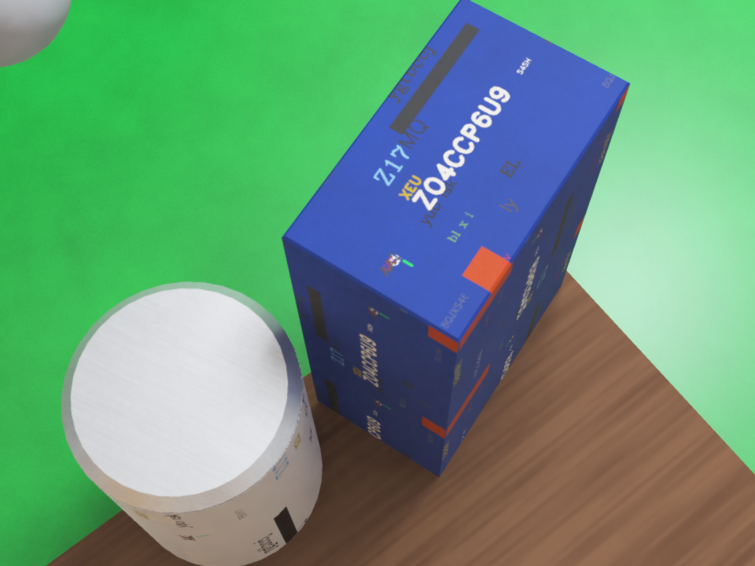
- depth reading for the box at x=448, y=229 (mm): 317
- the box at x=448, y=229–the can at x=196, y=422 distance (mm): 97
- the point at x=650, y=246–the point at x=638, y=477 distance (mm): 100
- distance camera to the can at x=196, y=422 (mm): 344
